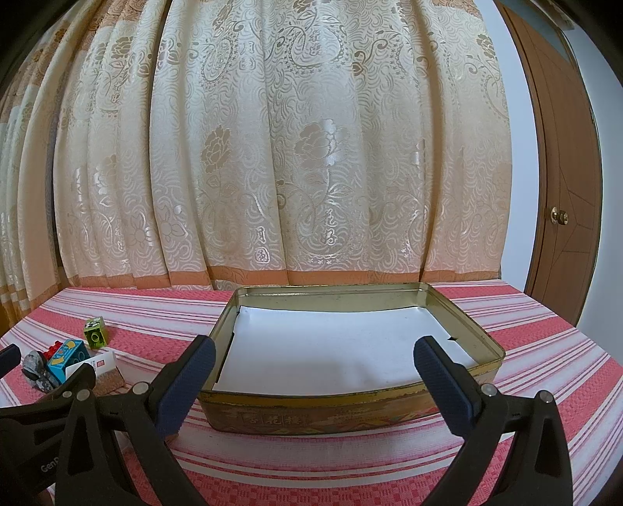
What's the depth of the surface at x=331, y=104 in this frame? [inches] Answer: Maybe 12.9 in.
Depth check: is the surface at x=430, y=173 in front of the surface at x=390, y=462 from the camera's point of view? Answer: no
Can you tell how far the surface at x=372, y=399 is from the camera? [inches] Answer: 5.9 in, roughly.
